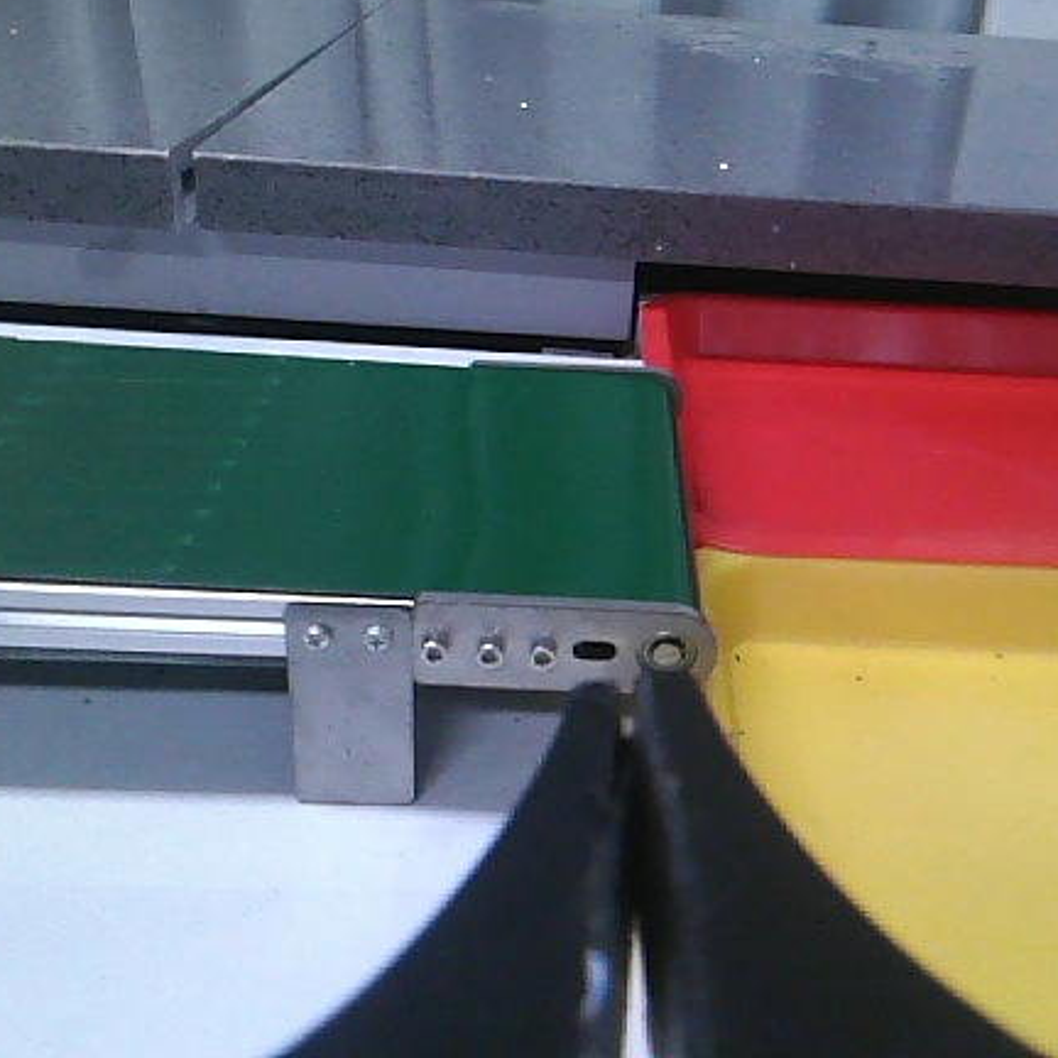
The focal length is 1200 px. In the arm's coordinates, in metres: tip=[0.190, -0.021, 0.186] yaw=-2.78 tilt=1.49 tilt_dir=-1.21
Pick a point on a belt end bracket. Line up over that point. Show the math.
Belt end bracket: pixel (361, 704)
Spot straight below the gripper: below the picture
Gap right in the picture ≈ -0.075 m
Gap up in the picture ≈ 0.176 m
Picture right, in the arm's axes = (cos(yaw), sin(yaw)) = (cos(-2.78), sin(-2.78)) = (-0.935, -0.354)
Picture up, in the arm's axes = (-sin(yaw), cos(yaw)) = (0.354, -0.935)
Move = gap right · picture right + gap up · picture up = -0.075 · (-0.935, -0.354) + 0.176 · (0.354, -0.935) = (0.132, -0.138) m
Target = tip + move = (0.190, -0.021) + (0.132, -0.138) = (0.322, -0.159) m
Distance to move = √(0.132² + (-0.138)²) = 0.191 m
Lined up already (within 0.02 m)? 0.191 ≥ 0.02, so no
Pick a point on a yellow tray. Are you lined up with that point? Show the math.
Yellow tray: pixel (1051, 814)
Spot straight below the gripper: below the picture
Gap right in the picture ≈ 0.123 m
Gap up in the picture ≈ 0.184 m
Picture right, in the arm's axes = (cos(yaw), sin(yaw)) = (cos(-2.78), sin(-2.78)) = (-0.935, -0.354)
Picture up, in the arm's axes = (-sin(yaw), cos(yaw)) = (0.354, -0.935)
Move = gap right · picture right + gap up · picture up = 0.123 · (-0.935, -0.354) + 0.184 · (0.354, -0.935) = (-0.050, -0.216) m
Target = tip + move = (0.190, -0.021) + (-0.050, -0.216) = (0.140, -0.237) m
Distance to move = √((-0.050)² + (-0.216)²) = 0.222 m
Lined up (within 0.02 m)? 0.222 ≥ 0.02, so no
